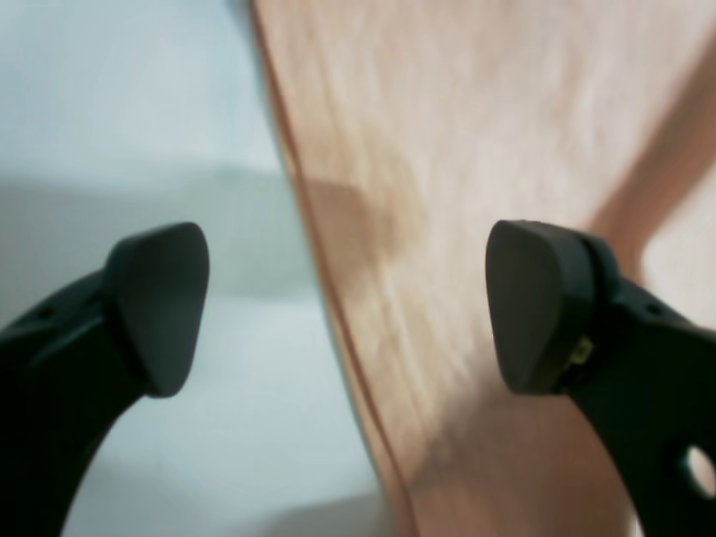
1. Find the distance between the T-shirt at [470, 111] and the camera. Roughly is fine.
around 15 centimeters
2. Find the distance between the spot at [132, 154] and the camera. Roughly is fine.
around 14 centimeters
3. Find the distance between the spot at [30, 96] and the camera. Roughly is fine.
around 13 centimeters
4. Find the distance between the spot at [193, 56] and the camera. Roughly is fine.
around 14 centimeters
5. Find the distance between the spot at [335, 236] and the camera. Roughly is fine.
around 15 centimeters
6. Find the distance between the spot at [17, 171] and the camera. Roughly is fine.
around 14 centimeters
